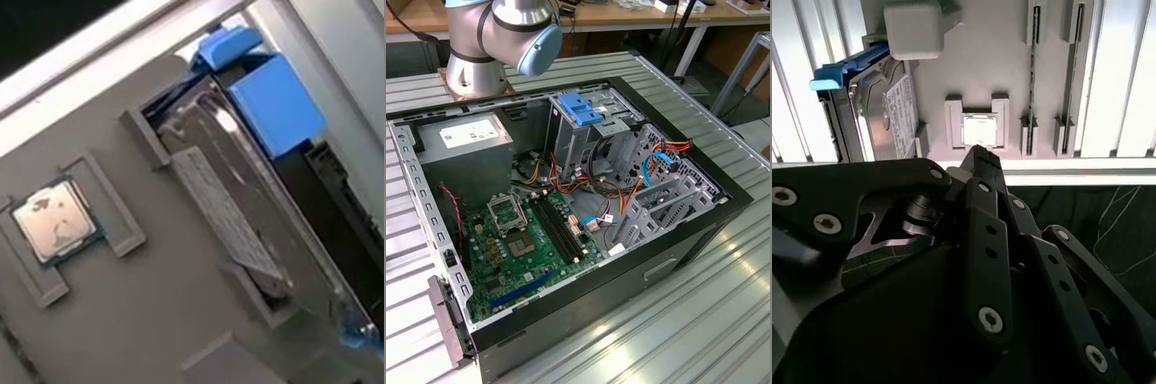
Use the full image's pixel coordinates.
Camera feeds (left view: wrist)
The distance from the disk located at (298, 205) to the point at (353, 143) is 18 cm.
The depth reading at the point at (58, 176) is 33 cm.
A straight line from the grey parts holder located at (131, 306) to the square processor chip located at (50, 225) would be 6 cm long.
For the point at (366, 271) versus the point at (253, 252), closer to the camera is the point at (366, 271).
